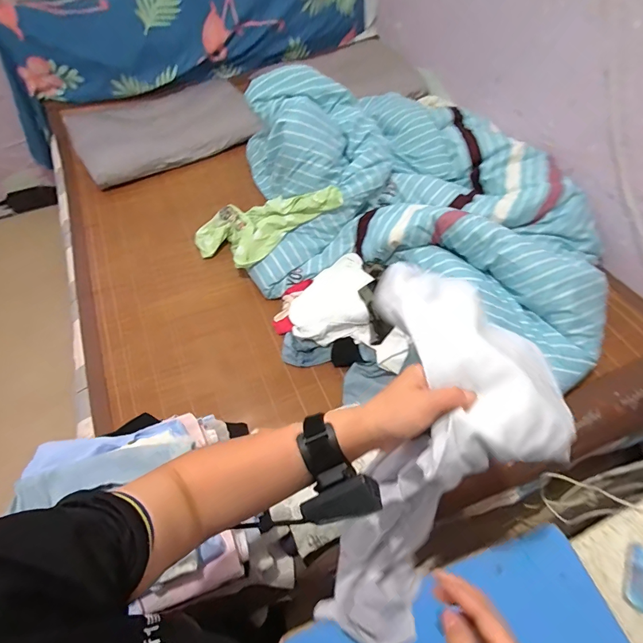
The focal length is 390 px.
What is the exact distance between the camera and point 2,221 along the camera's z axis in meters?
2.022

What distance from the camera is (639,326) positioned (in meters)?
1.102

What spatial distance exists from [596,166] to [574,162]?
64mm

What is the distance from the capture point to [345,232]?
117.7 cm

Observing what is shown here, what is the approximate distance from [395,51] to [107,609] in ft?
7.456

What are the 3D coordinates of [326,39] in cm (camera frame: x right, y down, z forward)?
(2.6, -133.8, 184.5)

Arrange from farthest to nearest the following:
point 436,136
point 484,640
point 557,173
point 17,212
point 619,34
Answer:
point 17,212 > point 436,136 > point 557,173 > point 619,34 > point 484,640

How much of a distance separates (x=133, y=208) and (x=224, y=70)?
863 mm

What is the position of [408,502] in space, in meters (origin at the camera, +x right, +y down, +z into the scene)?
(0.104, 0.216, 0.464)

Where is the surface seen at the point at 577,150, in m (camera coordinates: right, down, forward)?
(0.757, -0.507, 1.151)

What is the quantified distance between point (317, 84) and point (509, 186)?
68.7 centimetres

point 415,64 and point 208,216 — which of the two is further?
point 415,64

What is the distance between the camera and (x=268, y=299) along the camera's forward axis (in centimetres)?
115.7

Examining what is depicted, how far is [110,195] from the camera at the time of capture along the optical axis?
143.6 cm

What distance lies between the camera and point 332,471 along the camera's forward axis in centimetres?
35.8

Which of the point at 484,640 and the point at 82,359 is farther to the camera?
the point at 82,359

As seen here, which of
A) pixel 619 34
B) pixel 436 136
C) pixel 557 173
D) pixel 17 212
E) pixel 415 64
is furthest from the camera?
pixel 17 212

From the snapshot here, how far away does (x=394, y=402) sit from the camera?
0.347 metres

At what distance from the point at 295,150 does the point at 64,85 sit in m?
1.142

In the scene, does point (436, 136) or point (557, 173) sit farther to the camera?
point (436, 136)

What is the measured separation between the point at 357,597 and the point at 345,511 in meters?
0.173

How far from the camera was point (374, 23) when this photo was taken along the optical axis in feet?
6.119

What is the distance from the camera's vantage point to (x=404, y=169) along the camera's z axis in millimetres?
1265
